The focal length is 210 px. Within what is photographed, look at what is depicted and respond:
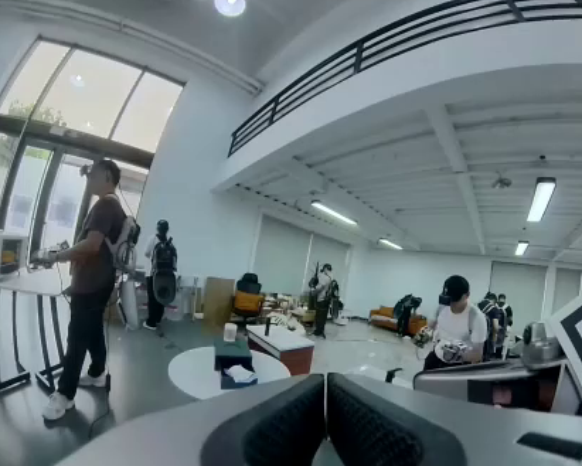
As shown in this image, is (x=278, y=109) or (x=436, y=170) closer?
(x=436, y=170)

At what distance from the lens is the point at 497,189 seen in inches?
87.60

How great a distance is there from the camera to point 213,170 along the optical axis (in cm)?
437.2

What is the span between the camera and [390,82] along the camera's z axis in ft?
4.520

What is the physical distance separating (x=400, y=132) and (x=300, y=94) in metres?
1.494

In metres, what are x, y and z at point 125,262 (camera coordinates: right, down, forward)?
(-1.076, 0.154, 1.243)

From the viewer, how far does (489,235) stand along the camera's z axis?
3.681 metres

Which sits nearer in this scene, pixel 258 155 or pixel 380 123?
pixel 380 123

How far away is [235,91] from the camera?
4.639 m

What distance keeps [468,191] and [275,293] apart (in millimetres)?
4554

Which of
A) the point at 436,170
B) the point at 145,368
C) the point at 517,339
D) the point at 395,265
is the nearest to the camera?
the point at 145,368

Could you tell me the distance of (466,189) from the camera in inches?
85.41

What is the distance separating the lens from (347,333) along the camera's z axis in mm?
4772

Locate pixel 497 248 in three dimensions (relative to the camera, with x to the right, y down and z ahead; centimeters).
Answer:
(489.5, 17.9, 377.6)

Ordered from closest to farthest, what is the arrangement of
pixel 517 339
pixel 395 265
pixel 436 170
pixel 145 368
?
pixel 145 368 → pixel 436 170 → pixel 517 339 → pixel 395 265

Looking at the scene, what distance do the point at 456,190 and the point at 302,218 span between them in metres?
3.789

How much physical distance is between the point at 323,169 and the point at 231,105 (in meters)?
2.975

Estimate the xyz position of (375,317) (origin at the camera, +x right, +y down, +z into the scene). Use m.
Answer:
(2.566, 2.562, 5.851)

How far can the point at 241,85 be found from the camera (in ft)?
14.917

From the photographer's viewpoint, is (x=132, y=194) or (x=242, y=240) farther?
(x=242, y=240)

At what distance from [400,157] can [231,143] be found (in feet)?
11.556

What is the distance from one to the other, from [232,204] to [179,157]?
1.401 meters

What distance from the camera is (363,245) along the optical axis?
692.5 centimetres
